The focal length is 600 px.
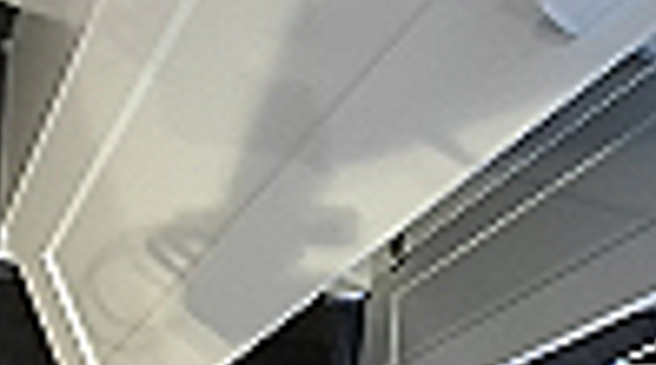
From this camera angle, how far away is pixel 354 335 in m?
1.373

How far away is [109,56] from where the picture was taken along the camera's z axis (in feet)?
2.376

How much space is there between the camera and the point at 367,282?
1.358m

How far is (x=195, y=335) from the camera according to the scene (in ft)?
2.114

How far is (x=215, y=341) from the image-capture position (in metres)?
0.617

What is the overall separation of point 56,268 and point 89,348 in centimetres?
14.0

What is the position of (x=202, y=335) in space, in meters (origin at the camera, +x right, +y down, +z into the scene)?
(-0.138, 0.167, 0.637)

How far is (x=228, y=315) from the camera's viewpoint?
23.77 inches

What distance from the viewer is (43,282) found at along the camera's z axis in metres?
0.912

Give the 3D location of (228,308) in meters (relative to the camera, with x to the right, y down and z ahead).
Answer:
(-0.103, 0.130, 0.603)

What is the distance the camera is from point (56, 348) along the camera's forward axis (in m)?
0.904
